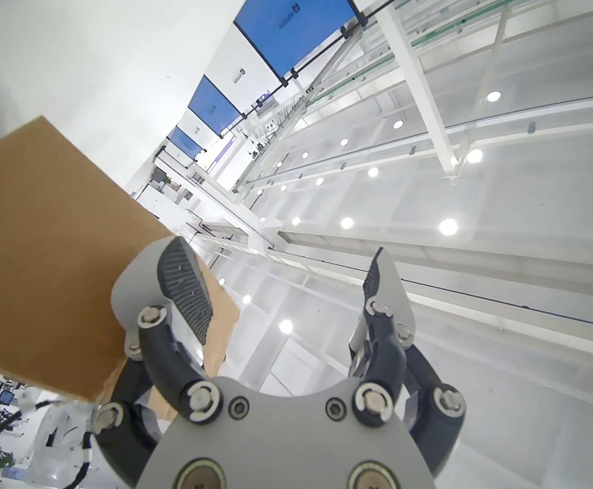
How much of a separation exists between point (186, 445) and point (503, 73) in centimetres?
606.9

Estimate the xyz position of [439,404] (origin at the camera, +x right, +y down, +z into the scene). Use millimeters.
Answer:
(45, 50, 69)

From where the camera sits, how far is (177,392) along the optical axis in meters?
0.059

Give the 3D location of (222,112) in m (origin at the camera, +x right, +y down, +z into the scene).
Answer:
(-1.362, -2.436, 4.139)

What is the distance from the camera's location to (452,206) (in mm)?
4079

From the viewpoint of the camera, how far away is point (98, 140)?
0.682ft

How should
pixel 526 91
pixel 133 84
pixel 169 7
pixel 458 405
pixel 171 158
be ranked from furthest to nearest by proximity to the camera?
1. pixel 171 158
2. pixel 526 91
3. pixel 133 84
4. pixel 169 7
5. pixel 458 405

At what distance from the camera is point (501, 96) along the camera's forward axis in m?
3.673

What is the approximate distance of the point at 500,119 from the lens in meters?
3.035

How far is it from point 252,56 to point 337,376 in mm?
6517

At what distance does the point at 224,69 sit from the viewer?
3371 millimetres

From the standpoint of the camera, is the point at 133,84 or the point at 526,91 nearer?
the point at 133,84

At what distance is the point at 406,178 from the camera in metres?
4.800

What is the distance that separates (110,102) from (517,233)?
4.777 m

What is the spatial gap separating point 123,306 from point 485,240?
4.769 m

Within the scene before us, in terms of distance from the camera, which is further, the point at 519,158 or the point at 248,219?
the point at 248,219
